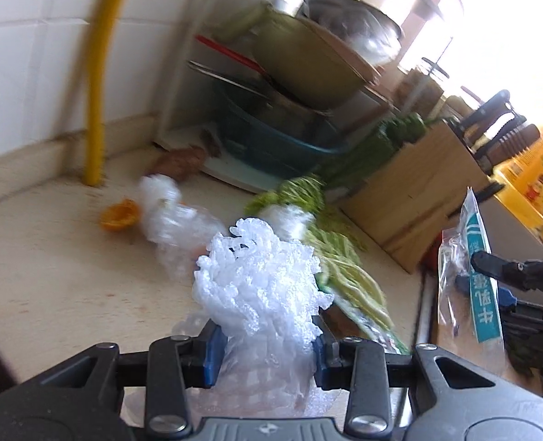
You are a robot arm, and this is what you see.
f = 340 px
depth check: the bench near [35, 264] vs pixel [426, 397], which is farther bench near [35, 264]
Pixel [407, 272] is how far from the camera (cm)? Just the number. 50.9
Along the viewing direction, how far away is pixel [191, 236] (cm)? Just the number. 29.0
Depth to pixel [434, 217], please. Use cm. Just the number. 46.5
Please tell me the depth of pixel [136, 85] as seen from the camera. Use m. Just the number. 0.366
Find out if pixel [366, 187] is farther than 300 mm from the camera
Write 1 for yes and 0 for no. 1
